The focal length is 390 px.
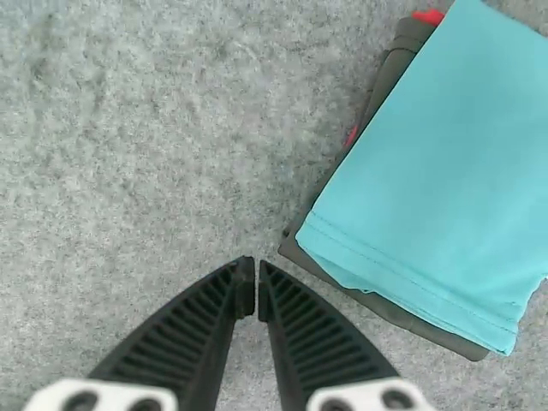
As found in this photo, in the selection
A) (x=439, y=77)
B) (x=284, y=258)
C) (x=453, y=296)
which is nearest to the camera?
(x=439, y=77)

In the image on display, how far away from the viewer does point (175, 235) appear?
259mm

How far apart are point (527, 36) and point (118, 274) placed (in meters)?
0.280

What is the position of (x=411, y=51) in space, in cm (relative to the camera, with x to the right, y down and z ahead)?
(7.0, -8.3, 20.9)

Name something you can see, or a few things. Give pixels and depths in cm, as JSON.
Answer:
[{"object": "folded teal shirt", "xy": [437, 170], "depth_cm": 21.2}, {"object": "dark shirt", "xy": [402, 48], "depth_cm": 21.2}, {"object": "red scrap", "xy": [426, 15], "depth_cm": 21.8}]

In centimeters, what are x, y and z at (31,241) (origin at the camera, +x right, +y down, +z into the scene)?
(-16.3, 2.3, 25.1)

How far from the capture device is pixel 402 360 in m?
0.298

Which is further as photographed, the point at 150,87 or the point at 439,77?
the point at 150,87

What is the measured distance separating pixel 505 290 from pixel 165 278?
21.4 centimetres

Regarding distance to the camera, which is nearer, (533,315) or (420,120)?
(420,120)

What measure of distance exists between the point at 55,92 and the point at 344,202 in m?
0.185

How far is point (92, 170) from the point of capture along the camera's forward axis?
0.805 ft

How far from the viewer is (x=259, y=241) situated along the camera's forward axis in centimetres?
26.5

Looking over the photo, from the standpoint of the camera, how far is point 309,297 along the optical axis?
0.112 meters

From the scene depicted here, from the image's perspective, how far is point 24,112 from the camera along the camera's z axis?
0.234m

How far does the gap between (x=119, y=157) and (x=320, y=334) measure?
19.6 cm

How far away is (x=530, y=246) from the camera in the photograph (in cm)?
22.1

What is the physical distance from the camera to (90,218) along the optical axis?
251mm
